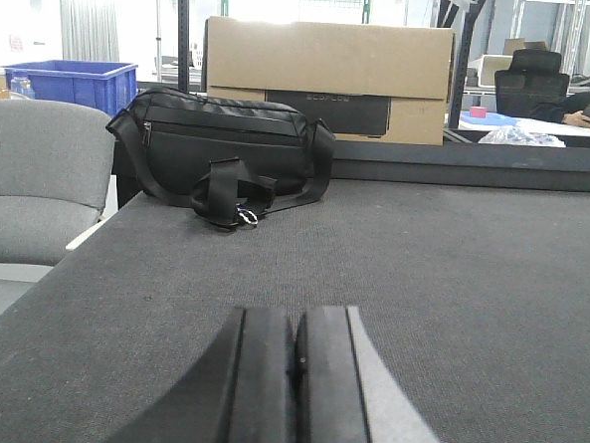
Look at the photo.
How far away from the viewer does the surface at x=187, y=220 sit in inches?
The surface at x=187, y=220 sits about 27.1 inches away.
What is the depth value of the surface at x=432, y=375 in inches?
I'd say 15.0 inches.
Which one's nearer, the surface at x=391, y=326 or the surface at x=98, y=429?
The surface at x=98, y=429, by the look of it.
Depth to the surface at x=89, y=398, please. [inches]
Close to 13.6 inches.
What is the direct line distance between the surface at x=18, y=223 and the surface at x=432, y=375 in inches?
42.8 inches
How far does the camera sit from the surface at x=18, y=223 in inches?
Close to 45.4 inches.
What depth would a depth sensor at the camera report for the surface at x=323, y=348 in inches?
The camera is 3.7 inches from the surface at x=323, y=348.
